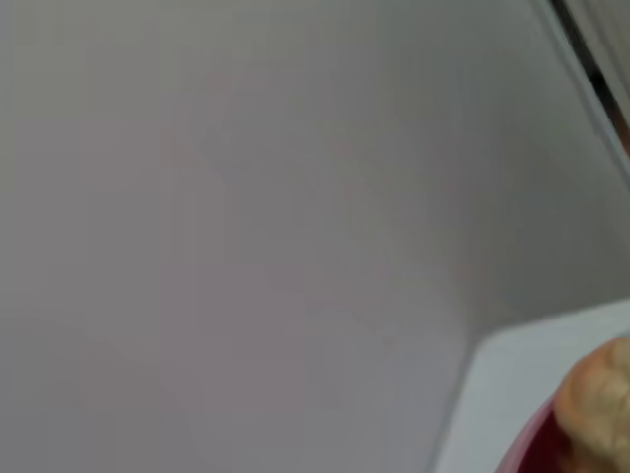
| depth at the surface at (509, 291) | 30.6 in |
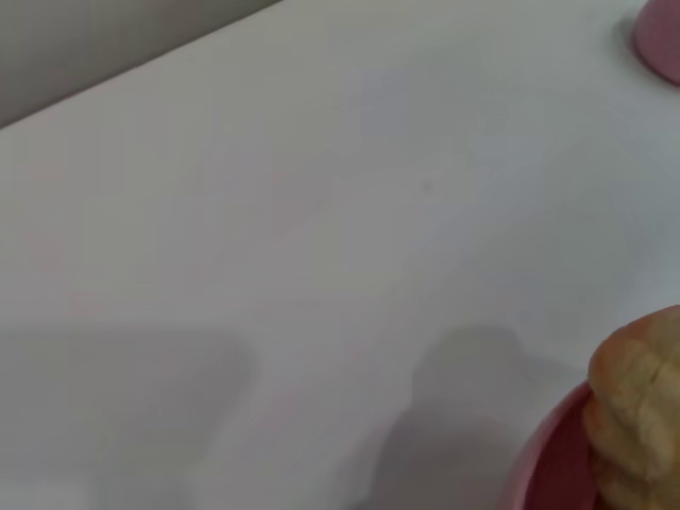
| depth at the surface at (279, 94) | 13.1 in |
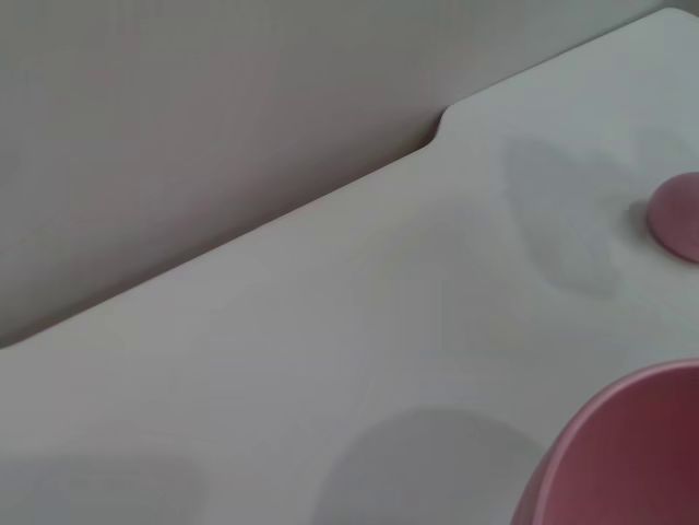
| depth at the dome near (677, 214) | 17.8 in |
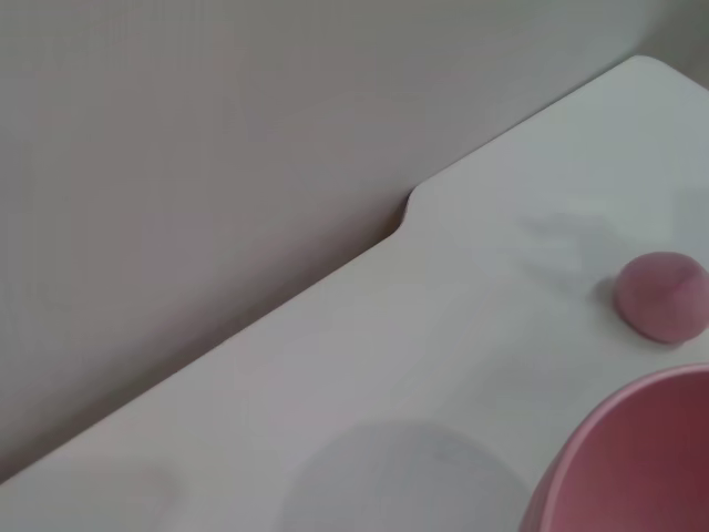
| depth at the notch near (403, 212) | 21.6 in |
